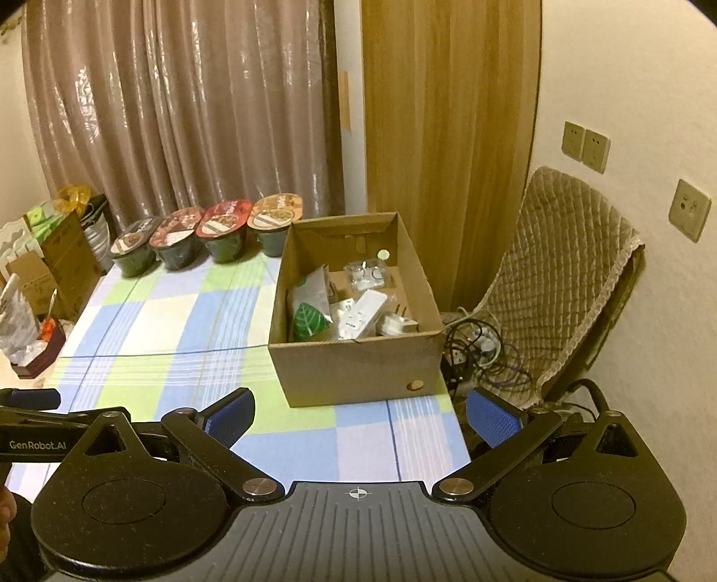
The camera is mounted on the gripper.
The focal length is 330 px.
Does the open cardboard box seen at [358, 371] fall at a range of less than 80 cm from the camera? yes
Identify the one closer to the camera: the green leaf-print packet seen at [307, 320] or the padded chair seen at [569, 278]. the green leaf-print packet
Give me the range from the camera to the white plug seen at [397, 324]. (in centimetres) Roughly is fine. 46 cm
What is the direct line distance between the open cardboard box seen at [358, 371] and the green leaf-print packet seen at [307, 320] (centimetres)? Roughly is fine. 10 cm
